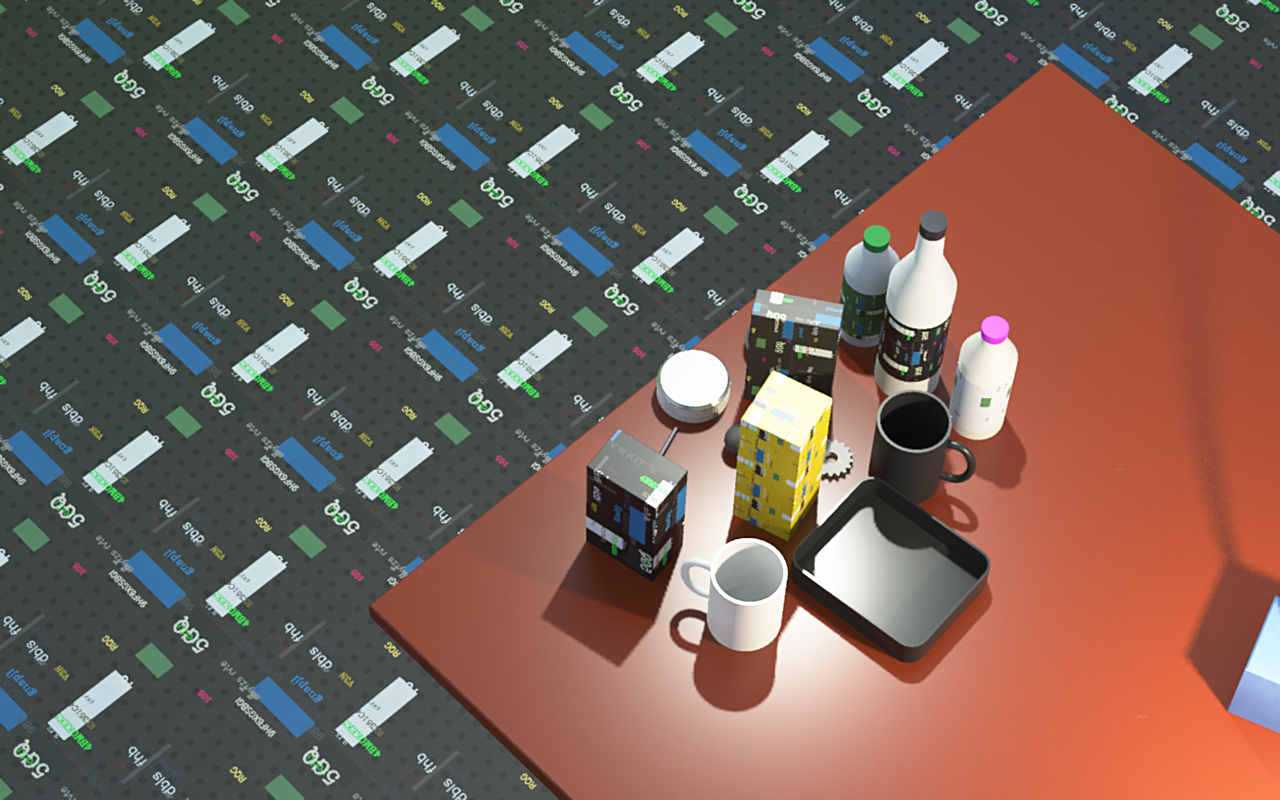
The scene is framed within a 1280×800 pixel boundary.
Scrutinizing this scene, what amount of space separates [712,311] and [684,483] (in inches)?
48.01

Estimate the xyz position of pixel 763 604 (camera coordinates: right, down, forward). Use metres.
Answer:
(0.133, 0.220, 3.074)

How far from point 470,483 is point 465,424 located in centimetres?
10.2

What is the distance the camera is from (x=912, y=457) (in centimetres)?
317.7

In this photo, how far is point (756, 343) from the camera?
3.238 metres

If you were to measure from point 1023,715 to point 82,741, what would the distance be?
1414 millimetres

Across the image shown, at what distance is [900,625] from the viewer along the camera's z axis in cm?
317.5

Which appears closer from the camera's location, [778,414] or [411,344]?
[778,414]

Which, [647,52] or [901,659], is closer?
[901,659]

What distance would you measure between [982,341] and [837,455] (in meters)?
0.224

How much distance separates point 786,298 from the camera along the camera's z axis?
3206 millimetres

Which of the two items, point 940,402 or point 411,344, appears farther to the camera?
point 411,344

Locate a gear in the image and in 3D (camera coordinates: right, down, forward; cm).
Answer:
[841,461], at (23.2, 7.1, 328.5)

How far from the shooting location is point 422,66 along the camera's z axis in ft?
14.939

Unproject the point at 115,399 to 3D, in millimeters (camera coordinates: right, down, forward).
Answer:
(-771, -1, 4196)

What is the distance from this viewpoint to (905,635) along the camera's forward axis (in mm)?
3169

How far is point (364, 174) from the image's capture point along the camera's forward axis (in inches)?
174.51

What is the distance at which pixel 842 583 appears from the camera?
320.3 cm
